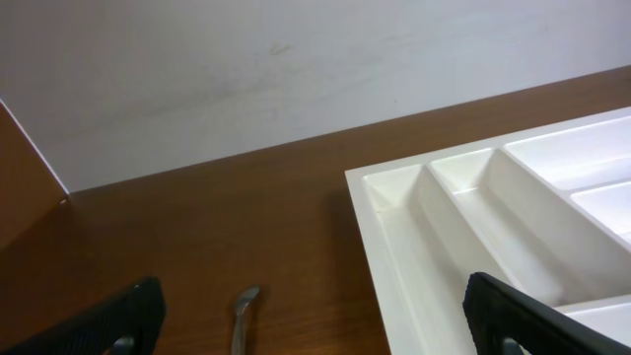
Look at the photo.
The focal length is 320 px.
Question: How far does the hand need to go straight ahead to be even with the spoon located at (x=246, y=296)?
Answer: Around 16.2 cm

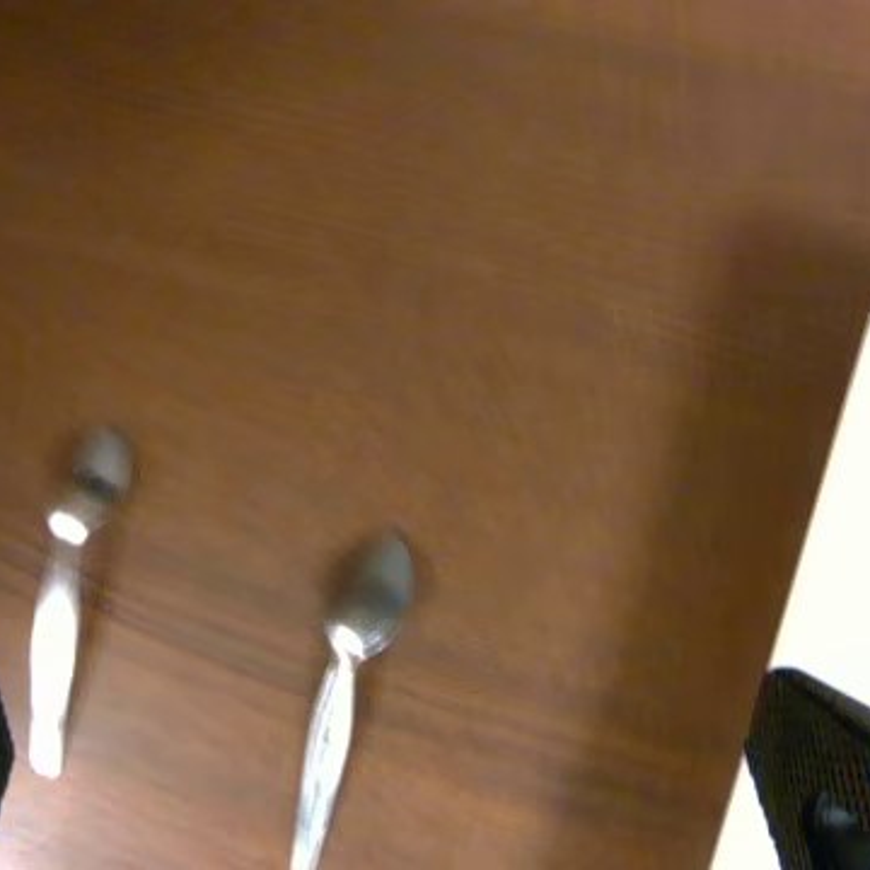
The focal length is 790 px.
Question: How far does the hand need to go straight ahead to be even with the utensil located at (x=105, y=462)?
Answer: Around 20.2 cm

